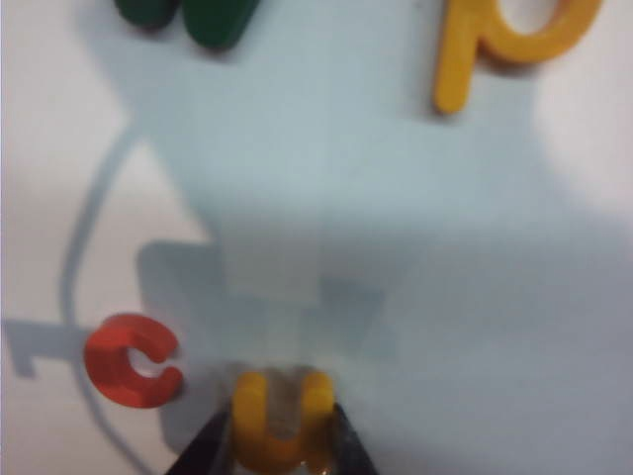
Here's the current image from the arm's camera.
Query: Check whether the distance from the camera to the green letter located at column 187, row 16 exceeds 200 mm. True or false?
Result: false
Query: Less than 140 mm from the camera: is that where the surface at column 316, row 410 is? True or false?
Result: true
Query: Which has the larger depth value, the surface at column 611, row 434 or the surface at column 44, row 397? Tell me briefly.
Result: The surface at column 44, row 397 is further.
